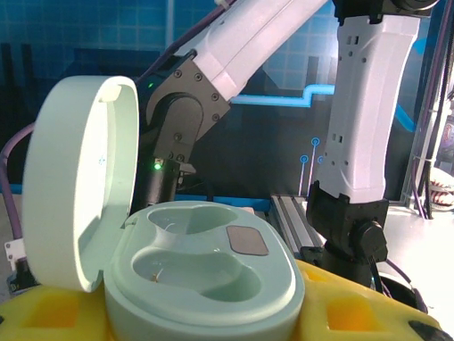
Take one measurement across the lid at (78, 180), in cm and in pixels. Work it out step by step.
Physical size ≈ 4.5 cm
Edge pixels: (70, 288), (87, 76)
Apparent size = √((87 - 70)² + (288 - 76)²) = 213 px
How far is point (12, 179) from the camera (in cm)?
78.4
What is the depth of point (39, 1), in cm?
67.0
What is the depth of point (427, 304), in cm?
44.3
